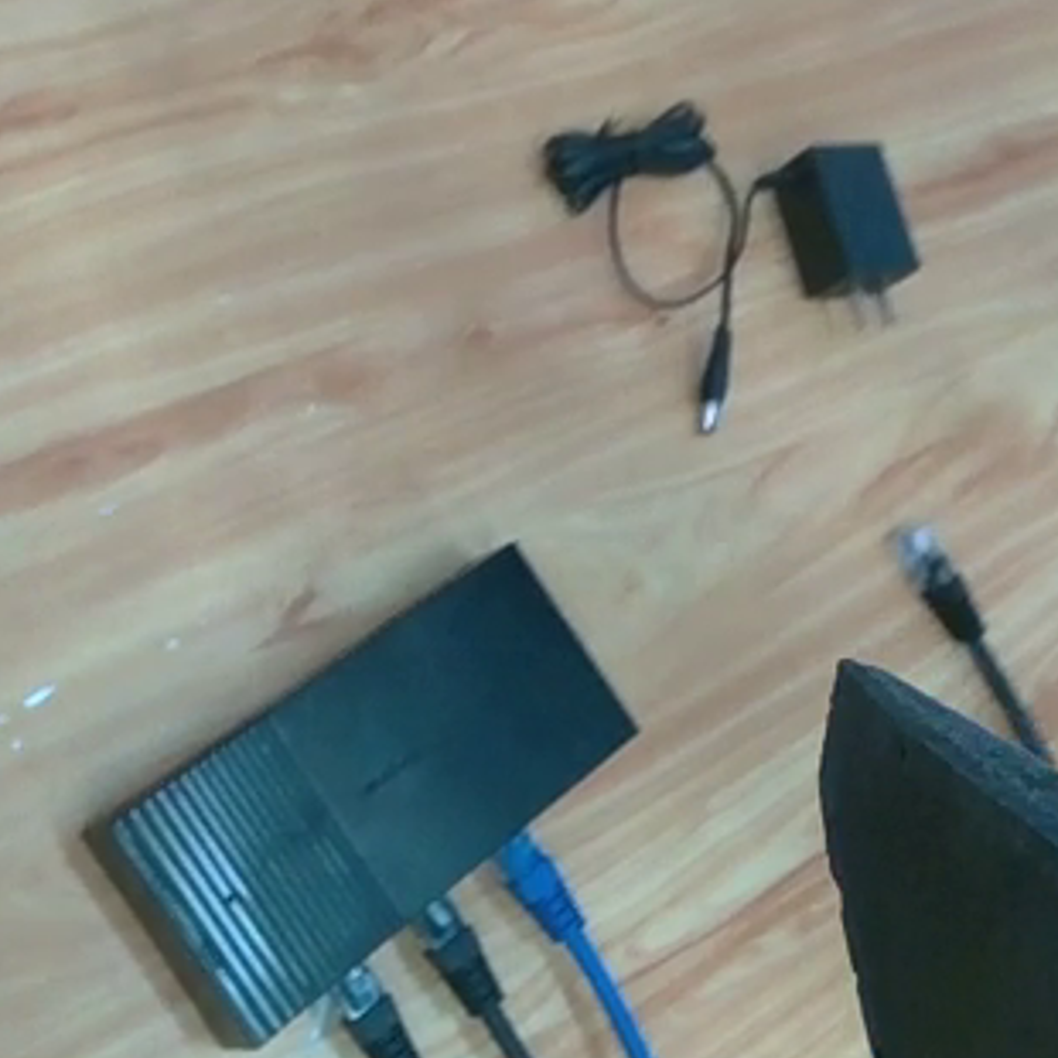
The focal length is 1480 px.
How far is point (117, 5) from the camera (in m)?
0.44
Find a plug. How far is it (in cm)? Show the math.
Position in the image: (834, 199)
Endpoints: (818, 149), (870, 301)
Size in the image = sqrt((870 - 818)^2 + (301 - 149)^2) = 161 px
Physical size ≈ 5.6 cm
Distance from the camera = focal length * physical size / size in the image = 1480 * 5.6 / 161 = 51.5 cm
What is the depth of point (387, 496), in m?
0.43
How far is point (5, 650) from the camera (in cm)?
38.0
